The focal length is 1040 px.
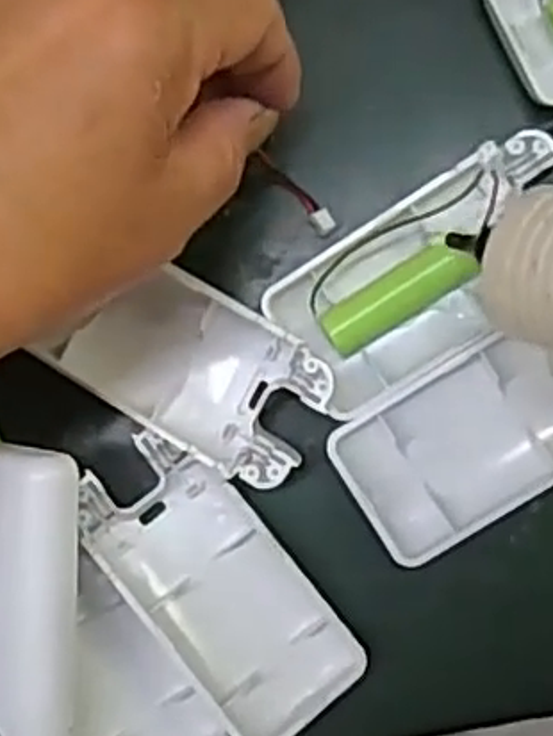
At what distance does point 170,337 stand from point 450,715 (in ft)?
0.452

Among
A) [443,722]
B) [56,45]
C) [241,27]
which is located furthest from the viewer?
[443,722]

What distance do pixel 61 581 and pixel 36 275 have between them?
0.350 ft

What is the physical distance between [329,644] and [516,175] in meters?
0.149

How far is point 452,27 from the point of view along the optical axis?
1.047 ft

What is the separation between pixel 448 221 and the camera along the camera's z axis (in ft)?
1.010

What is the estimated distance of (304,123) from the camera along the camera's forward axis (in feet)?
1.052

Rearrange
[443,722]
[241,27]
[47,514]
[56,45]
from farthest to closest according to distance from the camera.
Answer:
1. [443,722]
2. [47,514]
3. [241,27]
4. [56,45]

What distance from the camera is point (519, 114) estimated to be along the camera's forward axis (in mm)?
315

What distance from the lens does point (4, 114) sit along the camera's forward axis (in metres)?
0.200

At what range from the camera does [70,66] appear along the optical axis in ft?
0.666

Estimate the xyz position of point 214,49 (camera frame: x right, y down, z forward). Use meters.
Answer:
(-0.013, -0.069, 0.224)

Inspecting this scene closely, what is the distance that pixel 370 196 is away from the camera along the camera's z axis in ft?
1.043

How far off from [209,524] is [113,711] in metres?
0.063

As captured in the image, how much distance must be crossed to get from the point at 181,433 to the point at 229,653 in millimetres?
67

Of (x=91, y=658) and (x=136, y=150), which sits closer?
(x=136, y=150)

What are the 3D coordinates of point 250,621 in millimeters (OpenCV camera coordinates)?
(-8, 76, 314)

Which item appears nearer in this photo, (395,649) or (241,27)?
(241,27)

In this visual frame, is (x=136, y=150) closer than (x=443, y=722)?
Yes

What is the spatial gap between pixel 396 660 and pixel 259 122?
0.523 feet

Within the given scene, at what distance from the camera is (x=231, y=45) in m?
0.230

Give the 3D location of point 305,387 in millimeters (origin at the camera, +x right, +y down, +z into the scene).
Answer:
(8, 5, 292)

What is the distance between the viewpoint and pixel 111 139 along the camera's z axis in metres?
0.207
